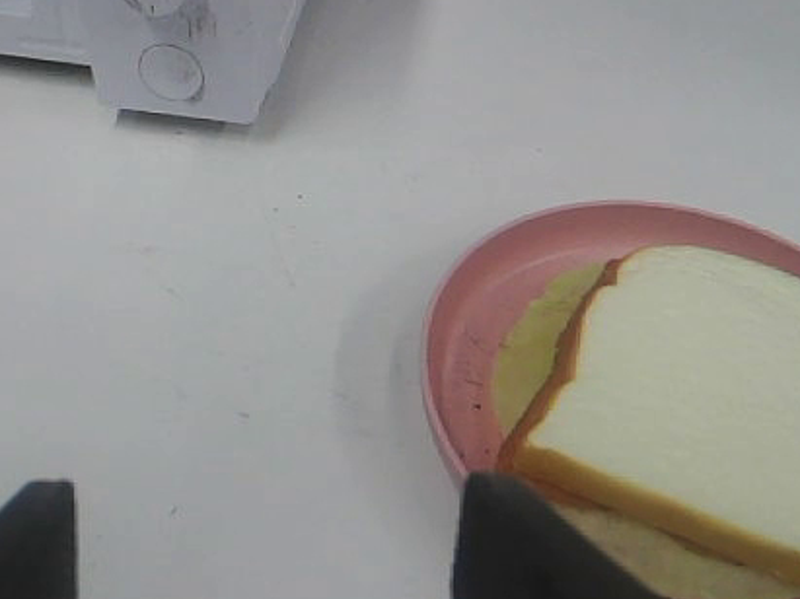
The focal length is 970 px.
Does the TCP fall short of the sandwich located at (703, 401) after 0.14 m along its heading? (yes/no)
yes

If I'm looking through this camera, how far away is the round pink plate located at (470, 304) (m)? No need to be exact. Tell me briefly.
Depth: 0.45 m.

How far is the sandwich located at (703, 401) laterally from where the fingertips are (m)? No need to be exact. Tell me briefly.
About 0.17 m right.

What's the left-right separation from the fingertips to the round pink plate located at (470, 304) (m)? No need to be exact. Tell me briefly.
It's 0.10 m right.

